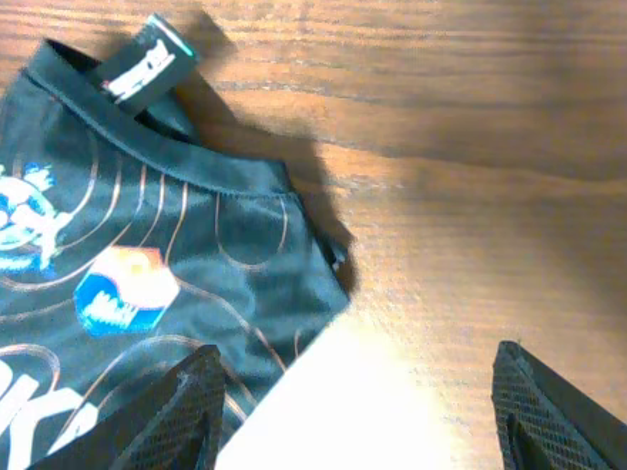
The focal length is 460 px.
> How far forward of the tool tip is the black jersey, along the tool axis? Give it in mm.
94 millimetres
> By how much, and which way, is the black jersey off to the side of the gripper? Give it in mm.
Left 98 millimetres
